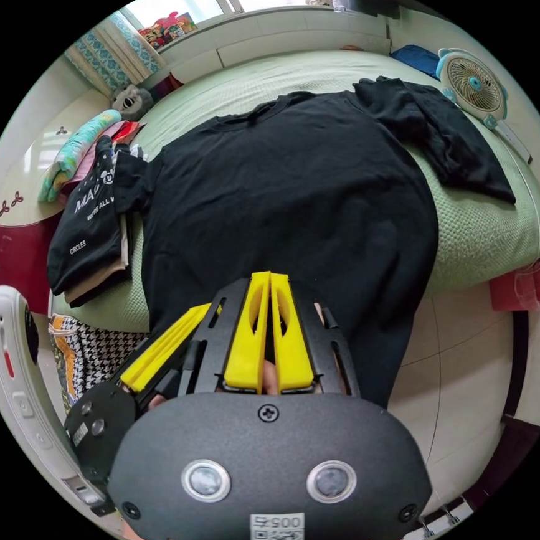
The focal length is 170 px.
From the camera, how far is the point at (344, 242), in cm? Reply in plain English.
Looking through the camera, the point at (344, 242) is about 20.3 cm away.
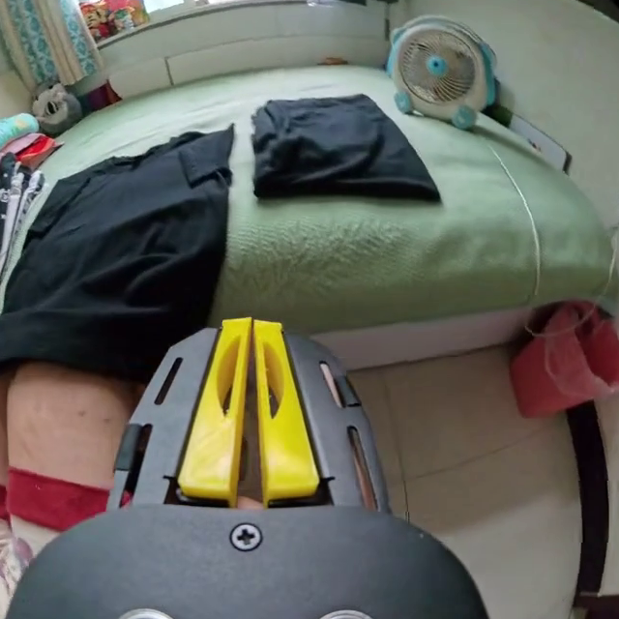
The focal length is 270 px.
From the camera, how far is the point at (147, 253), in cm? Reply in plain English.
Looking through the camera, the point at (147, 253) is about 34.3 cm away.
